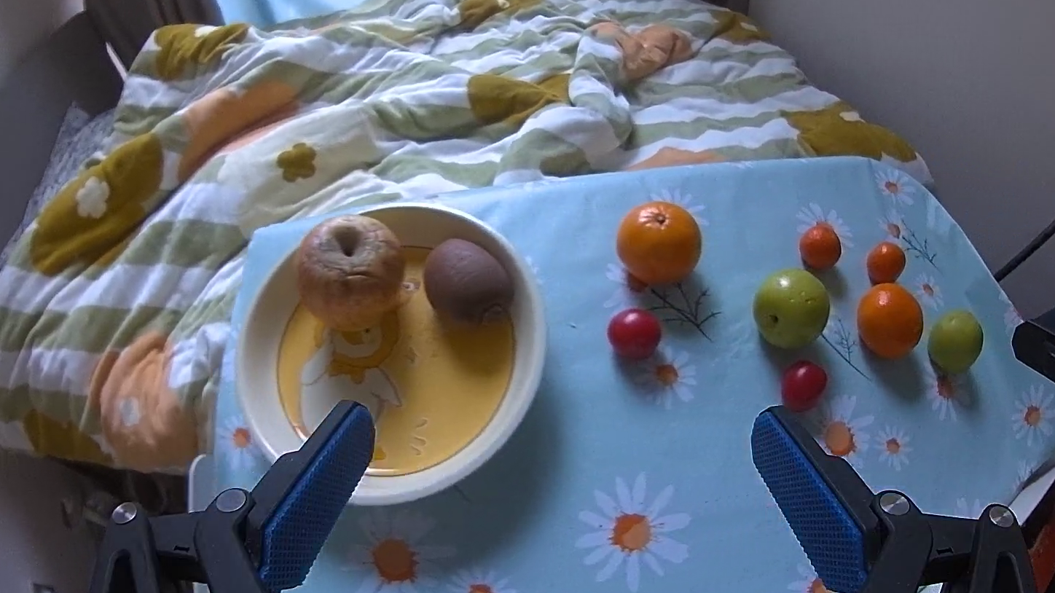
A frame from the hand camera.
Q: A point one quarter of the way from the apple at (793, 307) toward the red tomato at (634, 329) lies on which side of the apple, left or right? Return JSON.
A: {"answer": "left"}
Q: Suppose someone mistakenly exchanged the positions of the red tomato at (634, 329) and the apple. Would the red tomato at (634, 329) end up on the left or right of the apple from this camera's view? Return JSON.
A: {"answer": "right"}
